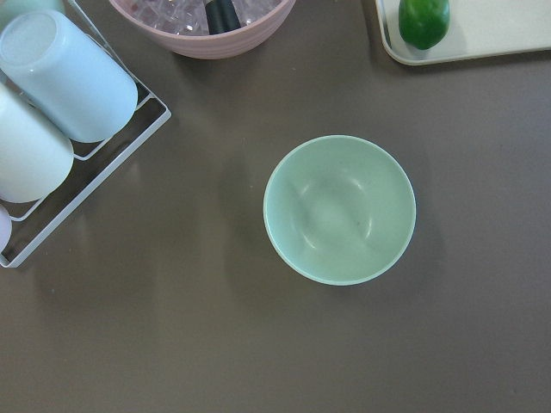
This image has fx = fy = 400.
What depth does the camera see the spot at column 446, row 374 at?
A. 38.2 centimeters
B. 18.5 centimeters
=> A
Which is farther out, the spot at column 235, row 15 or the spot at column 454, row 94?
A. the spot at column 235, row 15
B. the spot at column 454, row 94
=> B
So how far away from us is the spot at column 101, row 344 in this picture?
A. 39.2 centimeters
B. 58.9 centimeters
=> A
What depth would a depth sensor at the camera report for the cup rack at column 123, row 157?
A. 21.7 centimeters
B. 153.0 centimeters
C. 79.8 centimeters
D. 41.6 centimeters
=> D
